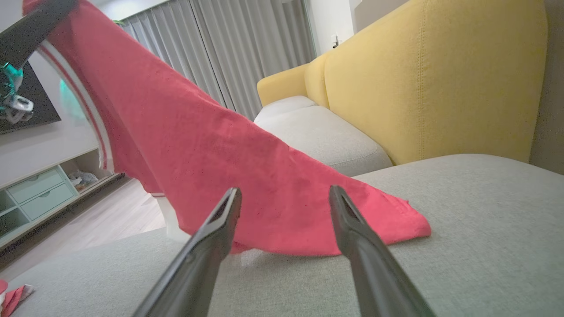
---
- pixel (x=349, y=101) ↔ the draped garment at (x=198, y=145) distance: 34 in
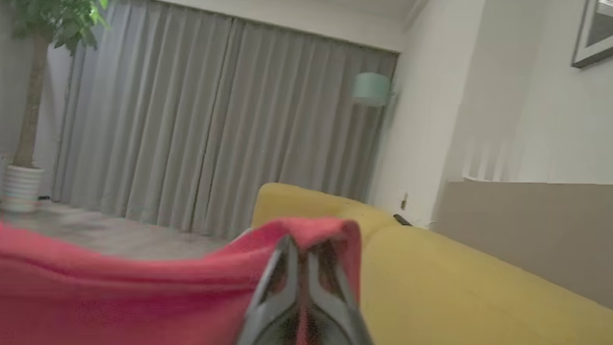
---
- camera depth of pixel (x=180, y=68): 139 in
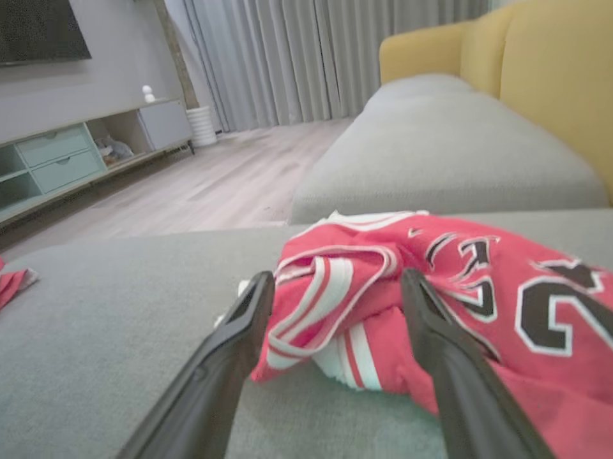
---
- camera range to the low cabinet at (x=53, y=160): 75 in
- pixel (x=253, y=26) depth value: 131 in
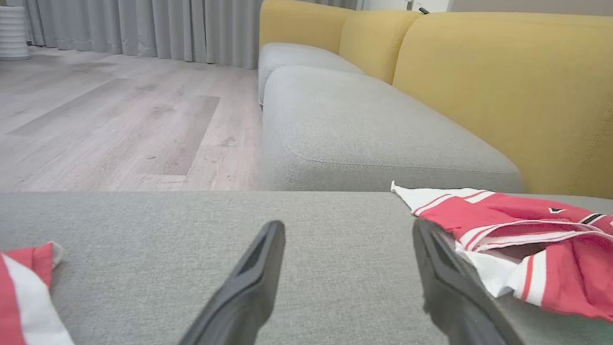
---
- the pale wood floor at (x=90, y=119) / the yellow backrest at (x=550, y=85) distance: 70 in
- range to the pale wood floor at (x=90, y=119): 62 in
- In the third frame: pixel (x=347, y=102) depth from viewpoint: 134 in
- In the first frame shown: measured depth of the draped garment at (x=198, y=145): 9 in
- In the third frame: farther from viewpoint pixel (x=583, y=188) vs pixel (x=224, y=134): pixel (x=224, y=134)
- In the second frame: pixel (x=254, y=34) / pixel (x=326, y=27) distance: 25 in
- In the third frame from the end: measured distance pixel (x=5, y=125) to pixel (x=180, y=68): 57 in
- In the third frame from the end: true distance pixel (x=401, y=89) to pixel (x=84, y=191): 115 in
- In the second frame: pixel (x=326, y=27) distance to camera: 138 in
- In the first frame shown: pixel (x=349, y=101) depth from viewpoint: 38 in
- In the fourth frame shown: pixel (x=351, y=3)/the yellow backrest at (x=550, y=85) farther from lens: pixel (x=351, y=3)
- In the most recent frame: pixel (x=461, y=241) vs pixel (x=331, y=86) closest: pixel (x=461, y=241)
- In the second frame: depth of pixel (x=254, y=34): 140 in
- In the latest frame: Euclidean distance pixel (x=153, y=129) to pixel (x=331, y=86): 36 in
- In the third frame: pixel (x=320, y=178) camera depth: 25 in
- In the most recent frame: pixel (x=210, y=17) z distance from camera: 126 in
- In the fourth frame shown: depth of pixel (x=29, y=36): 120 in
